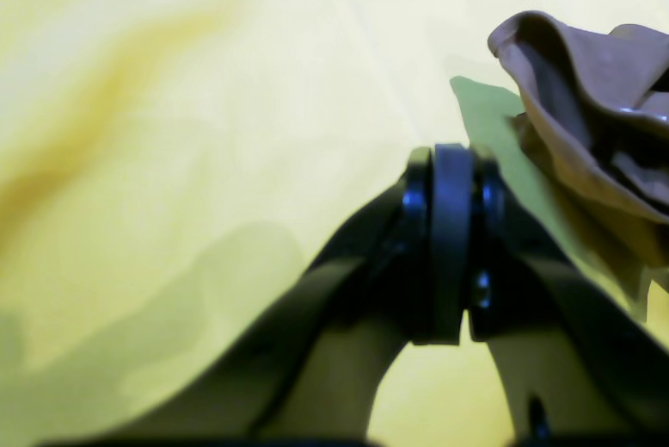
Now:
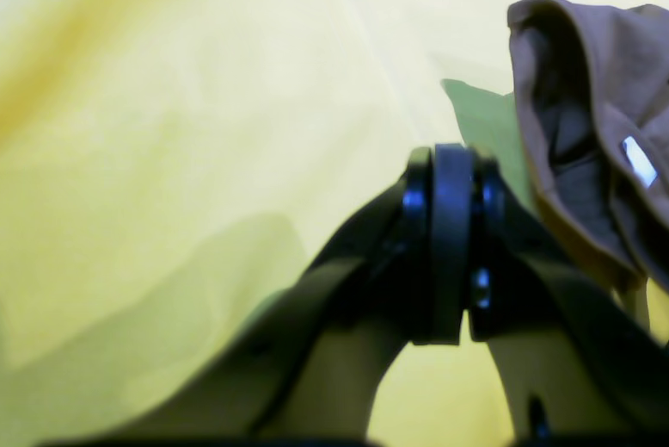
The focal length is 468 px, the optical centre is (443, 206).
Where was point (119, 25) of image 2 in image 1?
[157, 75]
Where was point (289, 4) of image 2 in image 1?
[310, 44]
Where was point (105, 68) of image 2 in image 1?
[145, 116]
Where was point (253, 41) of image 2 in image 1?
[278, 82]
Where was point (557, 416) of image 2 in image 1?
on the gripper
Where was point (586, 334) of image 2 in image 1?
on the gripper
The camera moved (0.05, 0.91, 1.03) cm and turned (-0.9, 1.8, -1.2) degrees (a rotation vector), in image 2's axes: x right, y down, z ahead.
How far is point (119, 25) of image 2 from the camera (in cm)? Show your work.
Same point in image 1: (157, 75)
Lens distortion: small
Corrected for the turn = (157, 75) rotated by (0.9, -1.8, 1.2) degrees = (138, 58)
Parallax in y = 58 − 25 = 33 px
Pixels from centre = 58 − 206 = -148 px
Depth = (focal length × move down − pixels from centre × move ahead) / parallax = (468 × 0.91 − (-148) × 1.03) / 33 = (425.88 − (-152.44)) / 33 = 578.32 / 33 = 17.5 cm
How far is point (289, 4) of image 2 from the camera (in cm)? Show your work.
Same point in image 1: (310, 44)
Lens distortion: small
Corrected for the turn = (310, 44) rotated by (0.9, -1.8, 1.2) degrees = (297, 31)
Parallax in y = 31 − 4 = 27 px
Pixels from centre = 31 − 206 = -175 px
Depth = (focal length × move down − pixels from centre × move ahead) / parallax = (468 × 0.91 − (-175) × 1.03) / 27 = (425.88 − (-180.25)) / 27 = 606.13 / 27 = 22.4 cm
